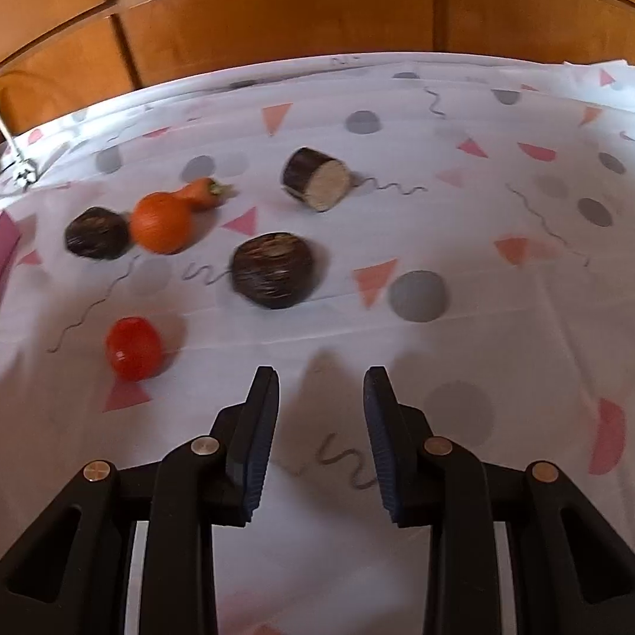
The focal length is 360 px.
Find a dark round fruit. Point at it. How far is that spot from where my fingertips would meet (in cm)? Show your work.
Where the fingertips would meet: pixel (322, 380), depth ≈ 12.9 cm
Dark round fruit: pixel (270, 268), depth ≈ 17.1 cm
Forward = object depth - fingertip depth = 17.1 - 12.9 = 4.2 cm
Right of the fingertips ≈ -2.4 cm
Down from the fingertips ≈ -4.2 cm
Total distance = √(forward² + right² + down²) = √(4.2² + (-2.4)² + (-4.2)²) = 6.4 cm
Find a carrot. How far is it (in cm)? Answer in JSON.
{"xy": [205, 193], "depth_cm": 22.9}
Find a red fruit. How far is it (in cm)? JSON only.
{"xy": [133, 343], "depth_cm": 14.8}
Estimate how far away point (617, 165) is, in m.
0.24
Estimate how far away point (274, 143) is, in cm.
28.1
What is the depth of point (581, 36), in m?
0.32
